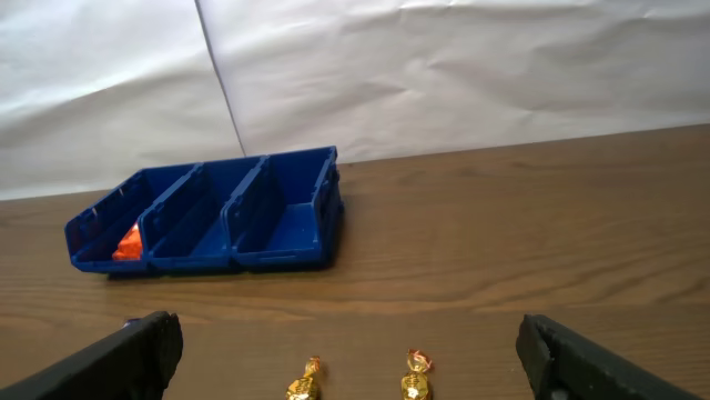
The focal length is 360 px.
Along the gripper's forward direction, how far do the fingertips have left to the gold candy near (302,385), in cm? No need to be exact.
~9 cm.

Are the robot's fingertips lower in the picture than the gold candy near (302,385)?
No.

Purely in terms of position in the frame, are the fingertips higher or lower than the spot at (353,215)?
Lower.

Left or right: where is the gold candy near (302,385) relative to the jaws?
Left.

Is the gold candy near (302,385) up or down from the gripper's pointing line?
Down.

